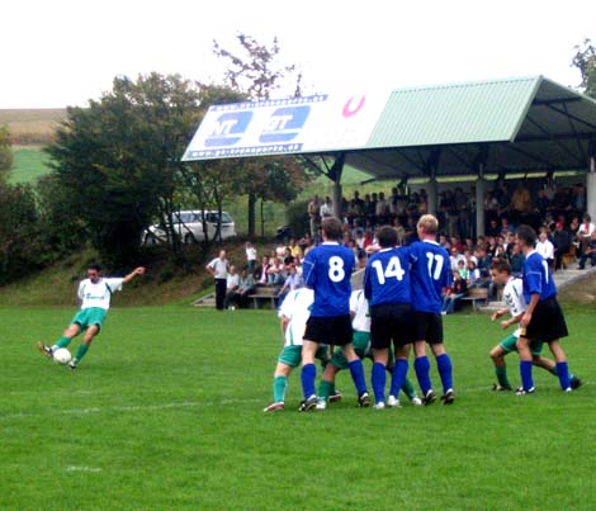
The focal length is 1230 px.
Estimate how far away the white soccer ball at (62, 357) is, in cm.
1706.2
